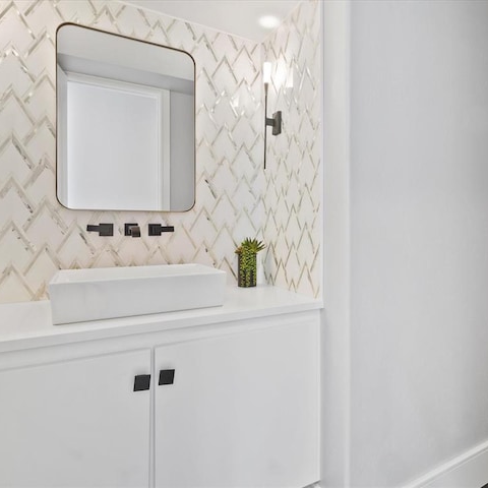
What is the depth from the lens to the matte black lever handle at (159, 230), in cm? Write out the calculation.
Edges: (148, 229), (174, 229)
Actual size parallel to the image plane ≈ 11.4 cm
Size in pixels = 174 - 148 = 26 px
Focal length ≈ 400 px
Depth = focal length × actual size / size in pixels = 400 × 11.4 / 26 = 175.4 cm
